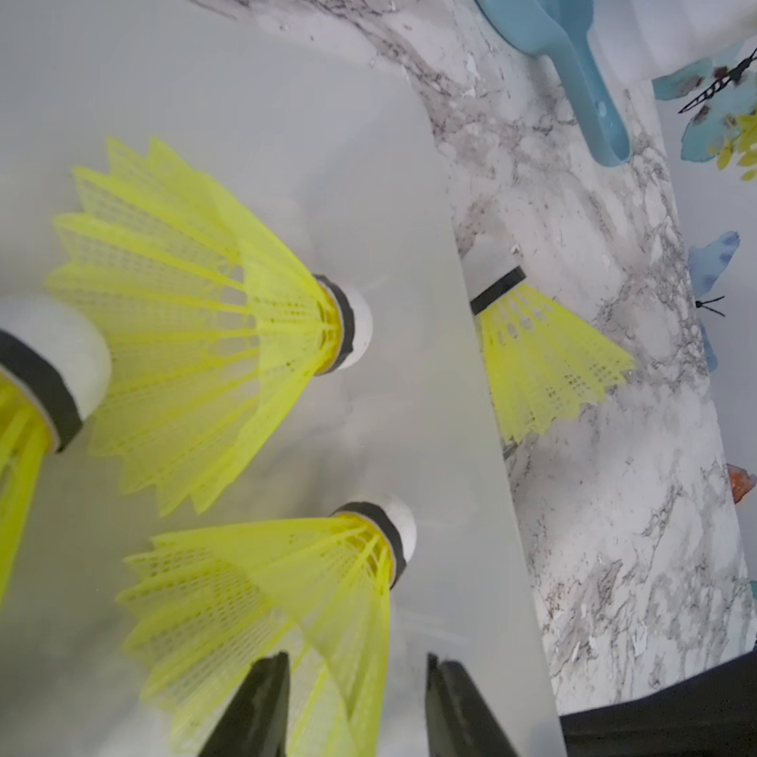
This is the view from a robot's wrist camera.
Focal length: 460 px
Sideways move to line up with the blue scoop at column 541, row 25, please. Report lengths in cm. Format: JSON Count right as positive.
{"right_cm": 10.4}

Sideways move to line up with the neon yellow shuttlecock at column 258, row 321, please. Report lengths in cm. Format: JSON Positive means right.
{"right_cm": -2.0}

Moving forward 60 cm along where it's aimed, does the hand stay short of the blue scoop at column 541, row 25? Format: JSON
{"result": false}

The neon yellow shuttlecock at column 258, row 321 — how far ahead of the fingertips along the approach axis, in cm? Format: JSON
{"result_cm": 3.1}

